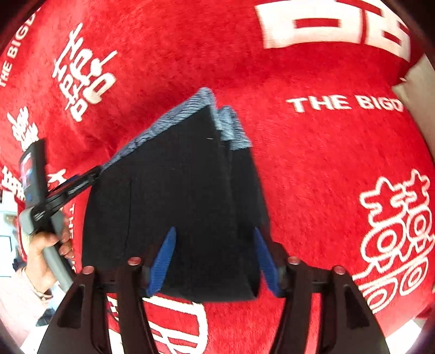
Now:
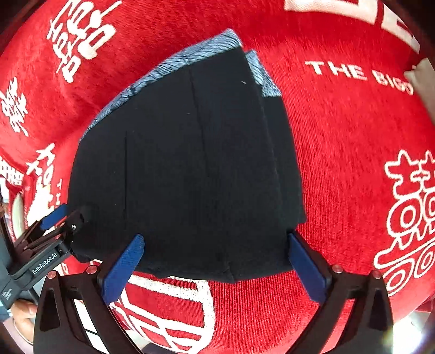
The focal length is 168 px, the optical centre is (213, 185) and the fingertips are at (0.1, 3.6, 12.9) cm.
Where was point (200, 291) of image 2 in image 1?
[195, 306]
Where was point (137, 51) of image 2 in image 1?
[136, 98]
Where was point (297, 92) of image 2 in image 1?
[277, 135]
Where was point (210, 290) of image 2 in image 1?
[203, 305]
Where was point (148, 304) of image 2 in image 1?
[154, 317]
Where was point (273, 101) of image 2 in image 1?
[242, 154]
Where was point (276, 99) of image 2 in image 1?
[246, 151]
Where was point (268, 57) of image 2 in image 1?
[253, 99]
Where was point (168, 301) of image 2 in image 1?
[170, 313]
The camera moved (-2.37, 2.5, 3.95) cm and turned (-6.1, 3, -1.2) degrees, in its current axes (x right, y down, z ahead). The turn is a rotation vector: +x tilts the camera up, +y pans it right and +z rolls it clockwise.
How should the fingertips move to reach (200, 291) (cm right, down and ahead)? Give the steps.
In image 1: (195, 306)
Lens distortion: too large to triangulate
Estimated depth ≈ 16.4 cm
Right of the camera ≈ -1.5 cm
Down from the camera ≈ 12.1 cm
From the fingertips = (right, down, depth) - fingertips = (-1.5, 12.1, 16.4) - (0.1, 3.6, 12.9) = (-1.6, 8.5, 3.5) cm
Between the fingers? no
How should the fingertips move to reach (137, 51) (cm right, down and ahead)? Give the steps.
In image 1: (136, 98)
Lens distortion: too large to triangulate
Estimated depth ≈ 16.3 cm
Right of the camera ≈ -11.0 cm
Down from the camera ≈ -19.2 cm
From the fingertips = (right, down, depth) - fingertips = (-11.0, -19.2, 16.3) - (0.1, 3.6, 12.9) = (-11.1, -22.8, 3.4) cm
Between the fingers? no
